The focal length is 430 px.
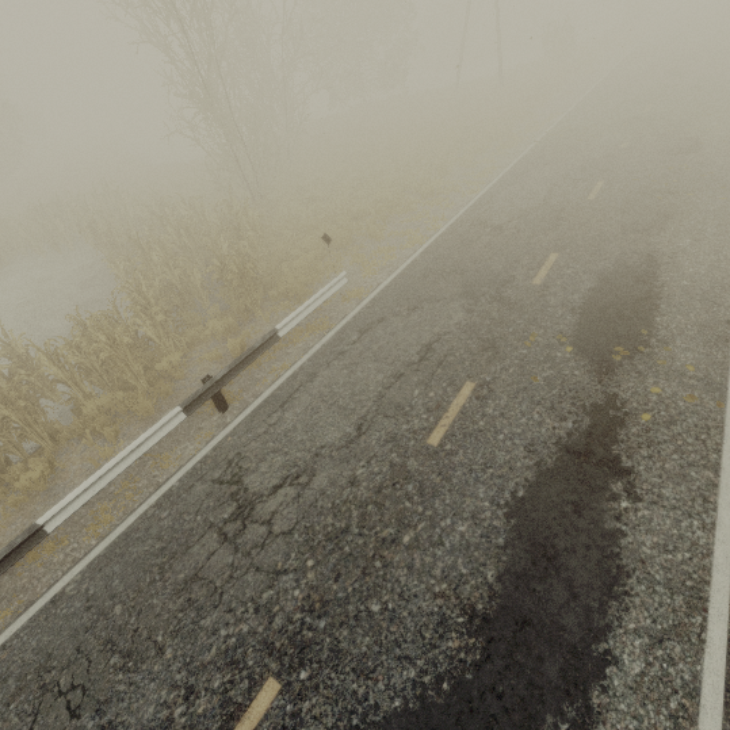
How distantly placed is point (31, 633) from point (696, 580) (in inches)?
317

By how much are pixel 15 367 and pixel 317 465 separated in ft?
25.4

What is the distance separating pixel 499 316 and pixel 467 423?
3.07m

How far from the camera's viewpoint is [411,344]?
8817mm

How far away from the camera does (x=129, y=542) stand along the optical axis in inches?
255

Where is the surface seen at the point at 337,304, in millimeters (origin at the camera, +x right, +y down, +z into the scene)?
(-692, -1585, 11240)

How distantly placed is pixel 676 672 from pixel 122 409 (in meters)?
9.76

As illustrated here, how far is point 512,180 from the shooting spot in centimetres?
1532

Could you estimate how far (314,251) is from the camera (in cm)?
1365

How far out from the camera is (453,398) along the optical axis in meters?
7.34

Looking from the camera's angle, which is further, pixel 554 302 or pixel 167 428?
pixel 554 302

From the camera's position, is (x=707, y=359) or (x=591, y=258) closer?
(x=707, y=359)

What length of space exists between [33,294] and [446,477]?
1822 centimetres

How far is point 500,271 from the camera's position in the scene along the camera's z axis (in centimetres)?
1038

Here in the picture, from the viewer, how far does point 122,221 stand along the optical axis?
19.1m

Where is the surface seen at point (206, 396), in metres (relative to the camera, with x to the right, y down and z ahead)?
(-2.91, 0.57, 8.01)

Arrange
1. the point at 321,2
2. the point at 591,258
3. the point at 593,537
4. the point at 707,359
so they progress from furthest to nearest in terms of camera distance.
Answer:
the point at 321,2, the point at 591,258, the point at 707,359, the point at 593,537

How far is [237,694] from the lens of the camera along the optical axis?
15.0 feet

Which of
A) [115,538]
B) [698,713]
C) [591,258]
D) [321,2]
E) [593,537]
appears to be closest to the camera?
[698,713]

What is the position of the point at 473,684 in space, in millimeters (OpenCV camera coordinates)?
(1073, 3152, 4271)

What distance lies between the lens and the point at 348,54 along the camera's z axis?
30268 mm
